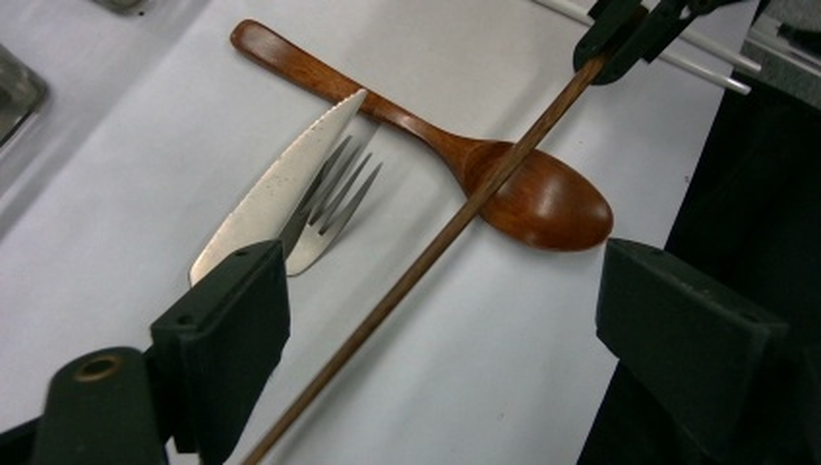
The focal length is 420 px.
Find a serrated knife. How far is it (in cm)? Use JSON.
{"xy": [254, 223], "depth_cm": 15.8}
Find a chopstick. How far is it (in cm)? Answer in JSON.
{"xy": [729, 55], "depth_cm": 21.6}
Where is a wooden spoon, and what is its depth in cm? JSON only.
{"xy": [548, 208], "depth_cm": 16.9}
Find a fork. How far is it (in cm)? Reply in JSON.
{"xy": [314, 221], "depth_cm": 17.2}
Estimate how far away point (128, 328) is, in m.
0.160
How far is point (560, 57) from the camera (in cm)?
20.7
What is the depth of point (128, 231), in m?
0.169
